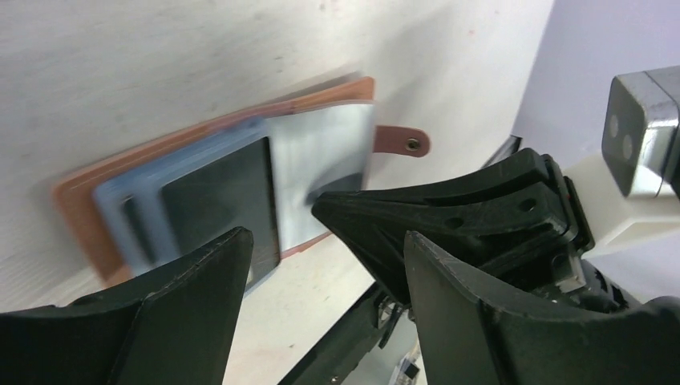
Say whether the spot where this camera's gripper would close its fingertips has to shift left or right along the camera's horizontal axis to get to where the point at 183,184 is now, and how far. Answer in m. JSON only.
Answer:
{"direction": "left", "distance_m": 0.054}

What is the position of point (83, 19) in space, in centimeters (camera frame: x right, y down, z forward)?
(-7.4, -5.2, 10.0)

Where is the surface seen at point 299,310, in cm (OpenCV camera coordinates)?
(-3.1, 9.2, 28.3)

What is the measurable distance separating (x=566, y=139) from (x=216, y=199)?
58.4 centimetres

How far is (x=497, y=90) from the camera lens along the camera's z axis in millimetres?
411

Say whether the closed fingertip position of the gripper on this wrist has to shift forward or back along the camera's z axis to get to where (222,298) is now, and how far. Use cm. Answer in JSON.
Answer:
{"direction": "back", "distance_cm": 3.4}

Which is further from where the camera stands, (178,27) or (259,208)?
(259,208)

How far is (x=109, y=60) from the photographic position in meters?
0.11

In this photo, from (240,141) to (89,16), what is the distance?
0.06 metres

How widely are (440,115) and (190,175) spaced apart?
0.25m

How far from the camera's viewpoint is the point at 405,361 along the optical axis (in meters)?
0.75

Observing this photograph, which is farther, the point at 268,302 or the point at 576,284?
the point at 268,302

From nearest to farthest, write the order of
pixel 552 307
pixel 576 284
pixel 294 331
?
pixel 552 307
pixel 576 284
pixel 294 331

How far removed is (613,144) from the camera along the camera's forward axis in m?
0.15

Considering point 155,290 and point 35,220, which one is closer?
point 155,290

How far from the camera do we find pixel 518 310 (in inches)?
2.56

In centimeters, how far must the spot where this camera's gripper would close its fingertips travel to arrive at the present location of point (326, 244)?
12.0

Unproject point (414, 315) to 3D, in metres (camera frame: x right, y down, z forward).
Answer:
(0.028, 0.044, 0.128)

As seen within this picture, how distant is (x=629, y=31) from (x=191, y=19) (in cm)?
52.1

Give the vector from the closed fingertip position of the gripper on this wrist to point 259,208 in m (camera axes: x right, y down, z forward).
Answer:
(-0.034, -0.011, 0.021)

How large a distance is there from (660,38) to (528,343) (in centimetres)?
53.7

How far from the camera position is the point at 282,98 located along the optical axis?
17.0cm

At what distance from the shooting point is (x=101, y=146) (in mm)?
118

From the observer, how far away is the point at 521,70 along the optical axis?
0.45m

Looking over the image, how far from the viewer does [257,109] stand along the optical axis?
0.528ft

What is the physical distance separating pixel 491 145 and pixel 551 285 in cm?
39.1

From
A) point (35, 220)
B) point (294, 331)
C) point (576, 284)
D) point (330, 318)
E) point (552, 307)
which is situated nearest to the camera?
point (552, 307)
